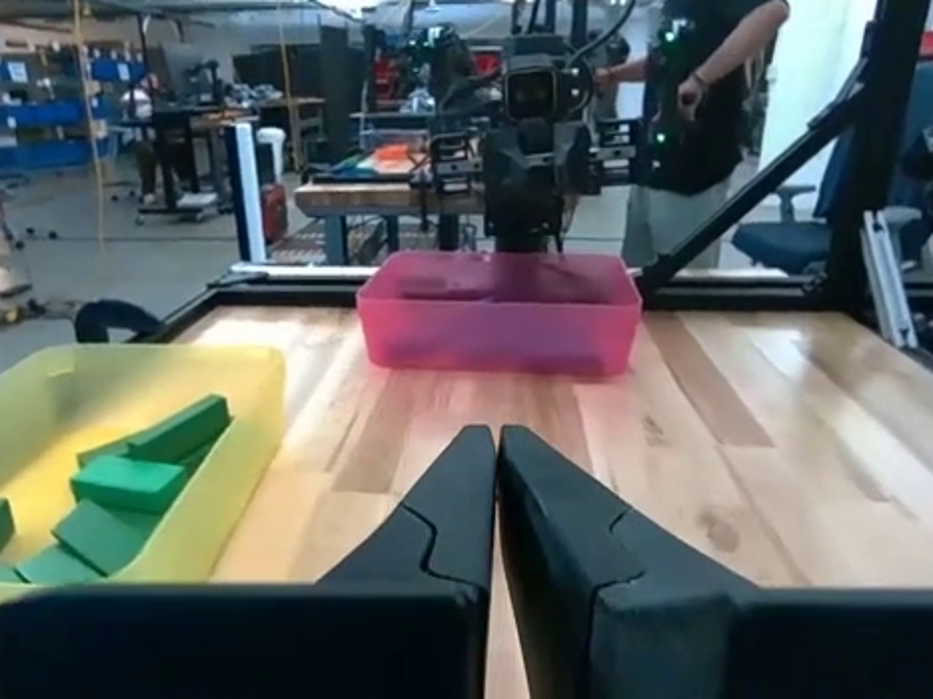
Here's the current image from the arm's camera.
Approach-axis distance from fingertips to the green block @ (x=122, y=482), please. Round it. About 23 centimetres.
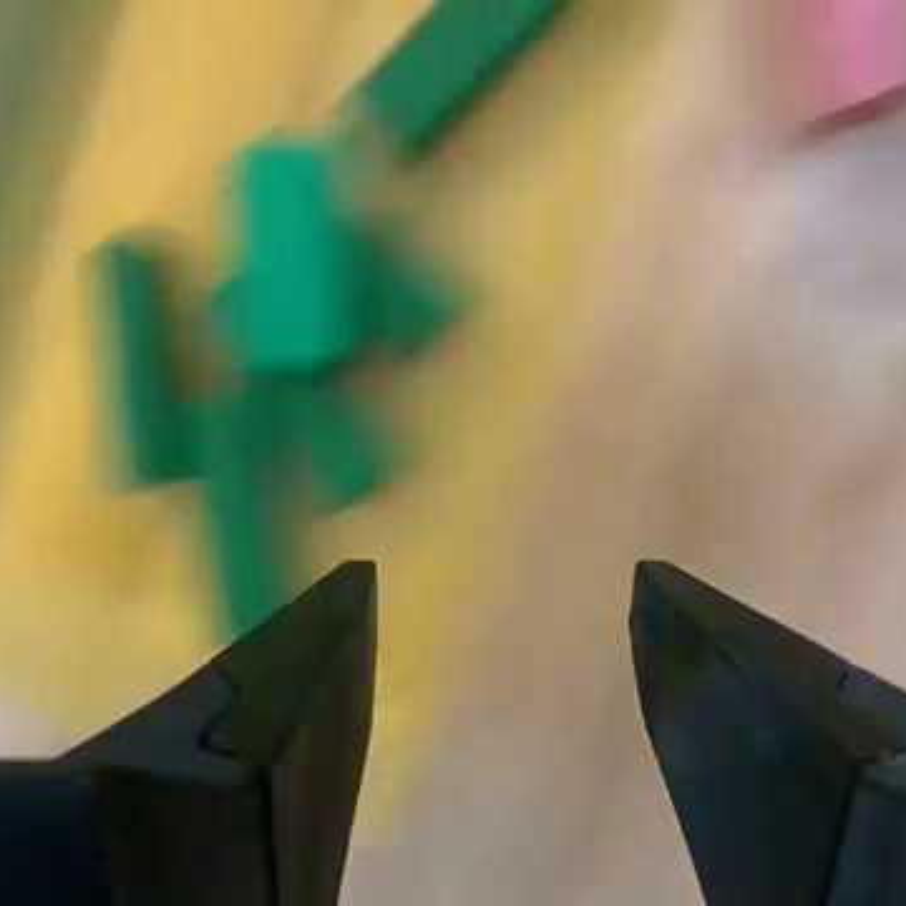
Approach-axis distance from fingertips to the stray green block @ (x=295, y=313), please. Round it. About 12 centimetres.
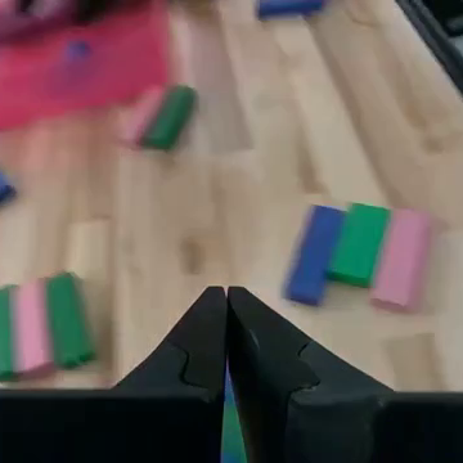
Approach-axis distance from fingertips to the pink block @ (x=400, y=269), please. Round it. About 17 centimetres.
